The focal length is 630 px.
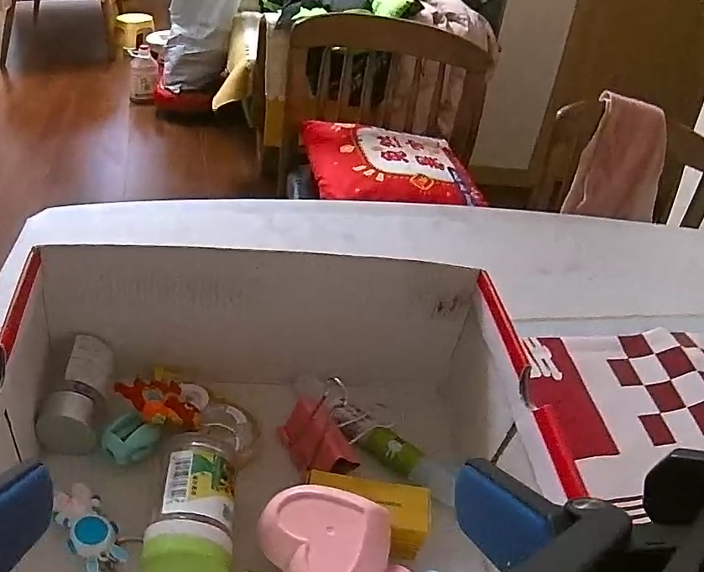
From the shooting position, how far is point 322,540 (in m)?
0.282

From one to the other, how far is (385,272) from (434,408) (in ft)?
0.356

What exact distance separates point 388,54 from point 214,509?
1660 millimetres

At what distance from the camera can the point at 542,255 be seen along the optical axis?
24.73 inches

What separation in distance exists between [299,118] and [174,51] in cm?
127.5

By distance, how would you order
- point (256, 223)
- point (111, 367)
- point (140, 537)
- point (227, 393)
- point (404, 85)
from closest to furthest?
point (140, 537) < point (111, 367) < point (227, 393) < point (256, 223) < point (404, 85)

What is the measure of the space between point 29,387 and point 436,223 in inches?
17.02

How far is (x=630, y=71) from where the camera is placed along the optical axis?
228.2 centimetres

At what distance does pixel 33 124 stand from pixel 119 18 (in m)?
1.067

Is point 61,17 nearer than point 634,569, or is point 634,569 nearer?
point 634,569

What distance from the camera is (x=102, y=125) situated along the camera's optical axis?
2.310 m

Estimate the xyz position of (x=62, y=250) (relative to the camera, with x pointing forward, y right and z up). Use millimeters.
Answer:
(330, -163, 22)

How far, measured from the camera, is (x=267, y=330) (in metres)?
0.388

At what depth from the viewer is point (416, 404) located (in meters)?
0.424

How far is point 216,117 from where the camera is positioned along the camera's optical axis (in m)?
2.468

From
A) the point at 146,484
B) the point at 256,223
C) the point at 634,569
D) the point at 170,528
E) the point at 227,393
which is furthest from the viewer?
the point at 256,223

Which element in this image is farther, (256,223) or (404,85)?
(404,85)

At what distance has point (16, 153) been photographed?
2033mm

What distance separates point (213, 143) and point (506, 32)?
1.157m

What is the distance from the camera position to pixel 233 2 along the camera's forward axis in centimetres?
221.2

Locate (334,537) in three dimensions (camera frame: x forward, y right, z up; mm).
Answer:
(283, -6, -119)

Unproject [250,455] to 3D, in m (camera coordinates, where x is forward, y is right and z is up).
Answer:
(0.360, -0.059, -0.100)

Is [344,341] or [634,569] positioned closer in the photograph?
[634,569]
